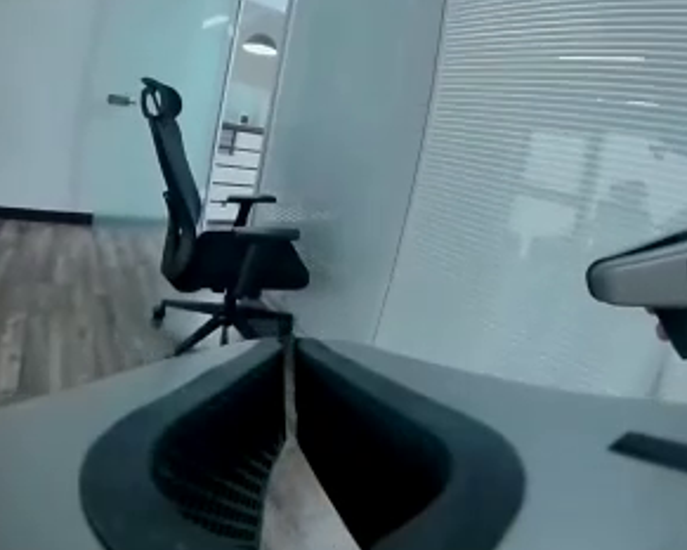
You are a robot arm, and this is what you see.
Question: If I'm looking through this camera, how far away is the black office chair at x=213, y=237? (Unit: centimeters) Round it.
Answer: The depth is 161 centimeters.

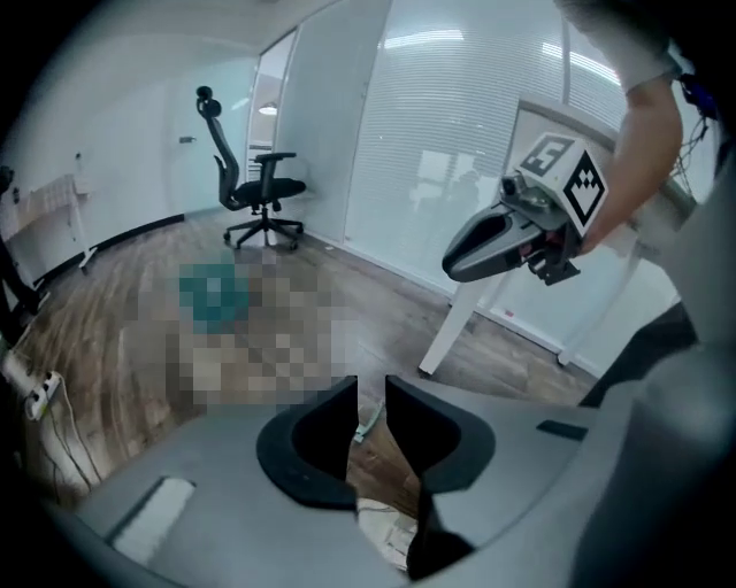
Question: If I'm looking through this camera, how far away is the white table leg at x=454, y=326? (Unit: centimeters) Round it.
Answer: The depth is 44 centimeters.

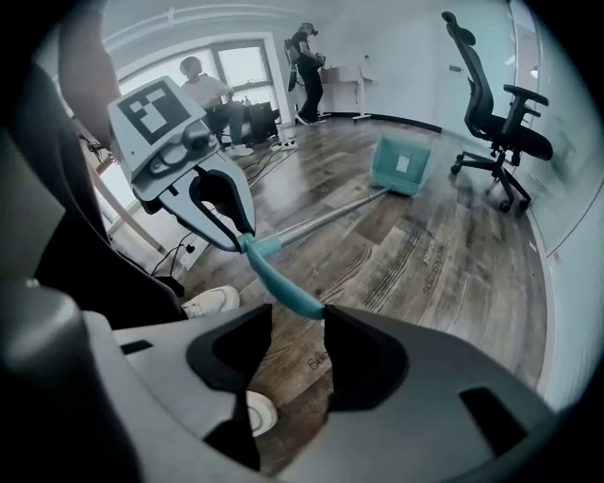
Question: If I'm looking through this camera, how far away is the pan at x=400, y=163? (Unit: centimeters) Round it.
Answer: The depth is 51 centimeters.

